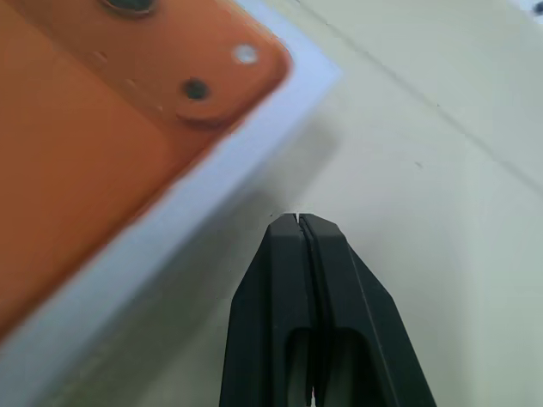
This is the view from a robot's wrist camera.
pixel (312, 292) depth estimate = 0.07 m
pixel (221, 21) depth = 0.11 m
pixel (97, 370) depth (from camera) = 0.07 m
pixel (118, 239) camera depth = 0.07 m
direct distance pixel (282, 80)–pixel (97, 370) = 0.09 m
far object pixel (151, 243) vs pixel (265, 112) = pixel (265, 112)
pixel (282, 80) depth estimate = 0.10 m
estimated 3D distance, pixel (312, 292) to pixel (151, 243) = 0.04 m
